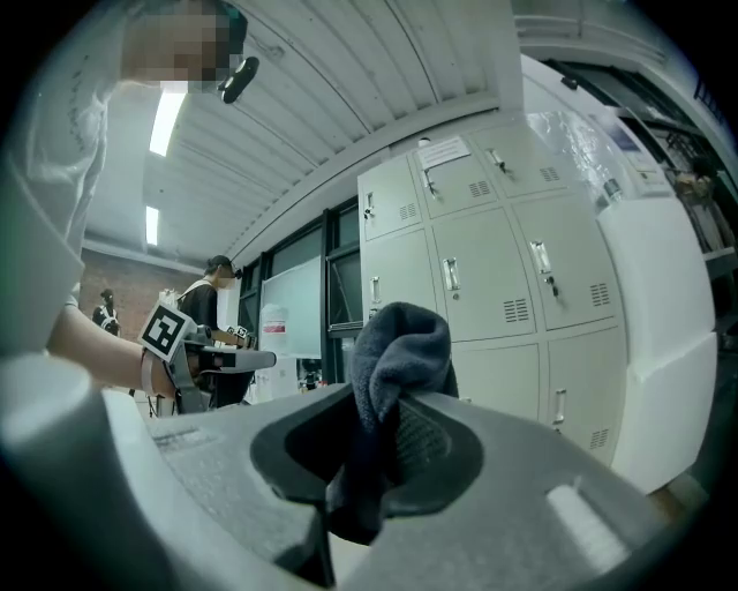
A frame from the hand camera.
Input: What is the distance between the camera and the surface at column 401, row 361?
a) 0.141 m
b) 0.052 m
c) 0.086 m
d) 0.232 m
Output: c
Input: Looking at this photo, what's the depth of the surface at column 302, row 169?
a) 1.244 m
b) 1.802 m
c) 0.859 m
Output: b
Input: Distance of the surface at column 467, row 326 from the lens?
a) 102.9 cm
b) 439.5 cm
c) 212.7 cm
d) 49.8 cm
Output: d
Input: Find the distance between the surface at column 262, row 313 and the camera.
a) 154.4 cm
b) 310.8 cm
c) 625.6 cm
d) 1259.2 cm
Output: a
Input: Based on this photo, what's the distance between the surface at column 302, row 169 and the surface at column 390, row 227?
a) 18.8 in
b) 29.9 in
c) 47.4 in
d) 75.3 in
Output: d
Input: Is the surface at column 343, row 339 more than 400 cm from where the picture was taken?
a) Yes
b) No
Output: b
